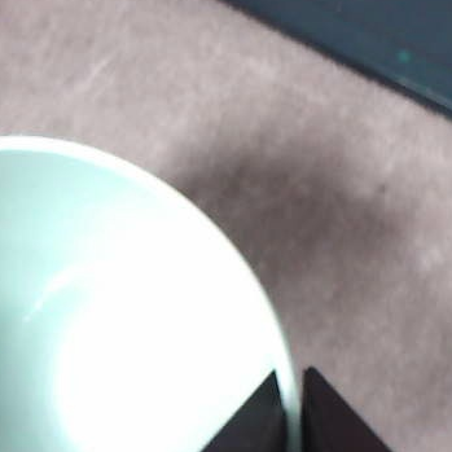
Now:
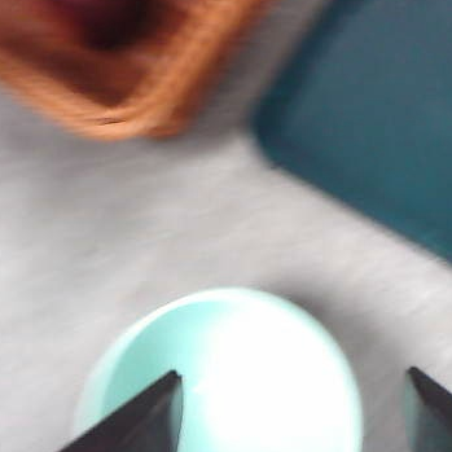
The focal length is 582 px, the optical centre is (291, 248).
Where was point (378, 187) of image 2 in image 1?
out of view
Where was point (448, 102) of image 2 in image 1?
out of view
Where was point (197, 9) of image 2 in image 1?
out of view
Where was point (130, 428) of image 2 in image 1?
on the gripper
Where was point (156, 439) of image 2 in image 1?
on the gripper
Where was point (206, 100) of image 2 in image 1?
out of view
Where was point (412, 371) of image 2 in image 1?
on the gripper
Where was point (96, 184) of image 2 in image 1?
out of view
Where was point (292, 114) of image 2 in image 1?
out of view
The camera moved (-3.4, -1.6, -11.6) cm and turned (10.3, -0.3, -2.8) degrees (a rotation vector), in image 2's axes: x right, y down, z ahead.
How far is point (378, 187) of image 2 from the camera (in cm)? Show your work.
Same point in image 1: out of view, so can't triangulate
Depth ≈ 31.6 cm
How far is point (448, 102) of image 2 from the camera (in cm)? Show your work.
Same point in image 1: out of view, so can't triangulate
Depth ≈ 32.3 cm
